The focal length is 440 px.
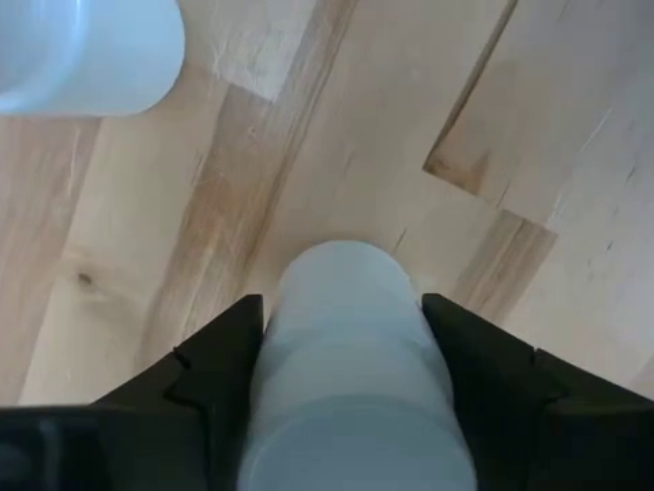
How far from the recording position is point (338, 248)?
0.405 feet

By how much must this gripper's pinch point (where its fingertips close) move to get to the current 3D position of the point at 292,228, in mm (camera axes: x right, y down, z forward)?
(-16, -23, 20)

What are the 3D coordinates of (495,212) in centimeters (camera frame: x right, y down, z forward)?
(4.7, -0.9, 12.6)

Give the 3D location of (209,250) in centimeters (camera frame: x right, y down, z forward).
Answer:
(-3.6, 0.1, 13.2)

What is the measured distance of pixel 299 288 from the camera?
0.340ft

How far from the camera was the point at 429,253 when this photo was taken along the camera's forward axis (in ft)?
0.425

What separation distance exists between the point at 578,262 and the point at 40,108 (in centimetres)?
13.6

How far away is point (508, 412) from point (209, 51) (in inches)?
4.30

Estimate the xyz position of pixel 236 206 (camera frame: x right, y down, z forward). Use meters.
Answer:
(-0.026, -0.011, 0.128)

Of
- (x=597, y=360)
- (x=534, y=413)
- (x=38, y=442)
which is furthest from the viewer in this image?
(x=597, y=360)

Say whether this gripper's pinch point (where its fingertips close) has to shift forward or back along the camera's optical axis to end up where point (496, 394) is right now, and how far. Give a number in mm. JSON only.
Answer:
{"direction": "back", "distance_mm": 37}

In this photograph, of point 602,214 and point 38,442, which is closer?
point 38,442

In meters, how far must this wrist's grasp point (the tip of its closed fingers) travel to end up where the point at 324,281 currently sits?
0.014

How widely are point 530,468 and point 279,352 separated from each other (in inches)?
1.67

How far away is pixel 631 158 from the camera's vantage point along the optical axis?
121 millimetres

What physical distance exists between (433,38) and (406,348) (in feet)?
0.266

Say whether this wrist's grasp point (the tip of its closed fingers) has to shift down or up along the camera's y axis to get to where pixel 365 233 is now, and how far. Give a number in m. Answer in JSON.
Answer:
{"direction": "up", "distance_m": 0.021}

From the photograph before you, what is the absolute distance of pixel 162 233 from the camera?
131 millimetres

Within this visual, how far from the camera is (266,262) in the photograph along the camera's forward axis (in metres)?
0.132

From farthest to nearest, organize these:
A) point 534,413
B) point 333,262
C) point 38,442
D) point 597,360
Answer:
point 597,360, point 333,262, point 534,413, point 38,442

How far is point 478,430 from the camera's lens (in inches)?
3.09

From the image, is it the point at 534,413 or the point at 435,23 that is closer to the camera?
the point at 534,413

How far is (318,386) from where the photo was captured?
66mm

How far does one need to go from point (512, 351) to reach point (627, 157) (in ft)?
0.255

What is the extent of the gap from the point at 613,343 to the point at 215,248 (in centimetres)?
12.2

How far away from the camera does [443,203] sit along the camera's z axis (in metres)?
0.126

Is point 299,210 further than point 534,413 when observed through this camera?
Yes
